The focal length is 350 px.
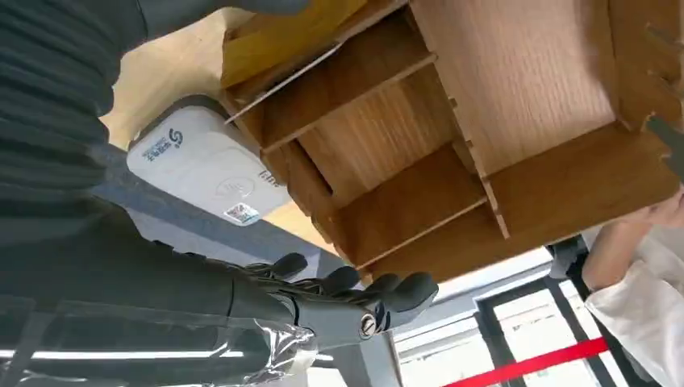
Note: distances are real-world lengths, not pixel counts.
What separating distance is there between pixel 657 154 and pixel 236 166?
0.277 m

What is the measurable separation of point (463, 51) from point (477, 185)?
80 mm

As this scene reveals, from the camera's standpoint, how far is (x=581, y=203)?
214 mm

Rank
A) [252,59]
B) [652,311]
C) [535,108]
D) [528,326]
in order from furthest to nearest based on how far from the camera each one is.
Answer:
[528,326], [652,311], [535,108], [252,59]

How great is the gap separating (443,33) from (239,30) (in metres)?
0.120

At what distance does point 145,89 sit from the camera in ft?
0.771

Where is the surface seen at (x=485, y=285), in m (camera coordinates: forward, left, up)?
(3.289, -1.357, -0.842)

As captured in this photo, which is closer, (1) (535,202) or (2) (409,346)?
(1) (535,202)

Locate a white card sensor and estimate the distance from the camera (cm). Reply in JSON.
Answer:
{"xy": [206, 165], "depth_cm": 26.0}

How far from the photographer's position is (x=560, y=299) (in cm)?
320.8

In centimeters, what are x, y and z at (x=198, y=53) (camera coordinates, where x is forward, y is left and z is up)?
(22.3, 9.3, 9.2)

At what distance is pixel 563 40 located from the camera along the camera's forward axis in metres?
0.201

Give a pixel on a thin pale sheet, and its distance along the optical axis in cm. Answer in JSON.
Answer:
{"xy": [278, 85], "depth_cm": 17.3}

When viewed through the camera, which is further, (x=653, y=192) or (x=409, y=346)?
(x=409, y=346)

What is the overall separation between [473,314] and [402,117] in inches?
143.72

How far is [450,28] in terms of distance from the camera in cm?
19.5

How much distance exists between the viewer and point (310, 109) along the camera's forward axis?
0.186 metres

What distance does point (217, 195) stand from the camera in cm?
28.9

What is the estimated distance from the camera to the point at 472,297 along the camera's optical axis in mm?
3365
